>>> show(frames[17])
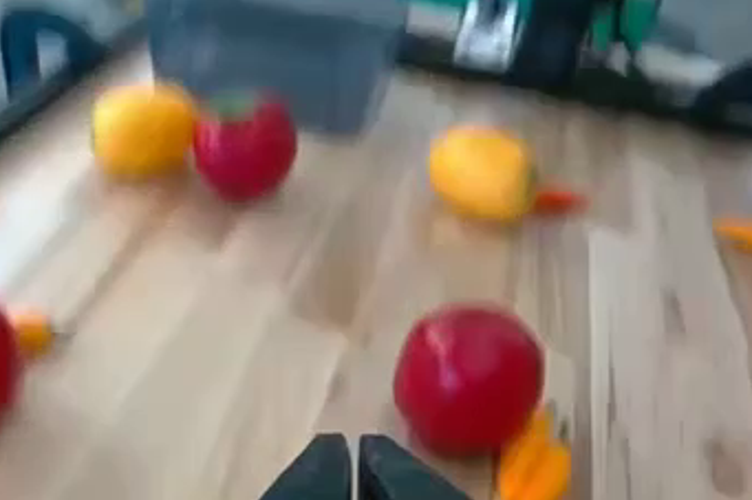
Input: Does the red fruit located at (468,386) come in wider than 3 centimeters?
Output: Yes.
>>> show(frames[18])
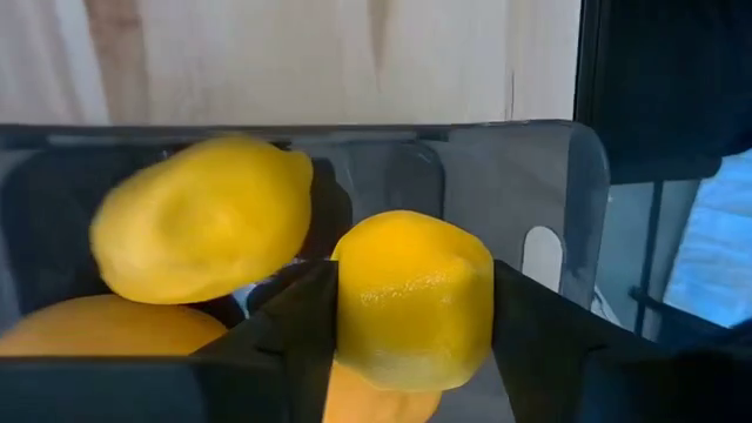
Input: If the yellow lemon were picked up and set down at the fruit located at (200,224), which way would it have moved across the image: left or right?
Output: Left.
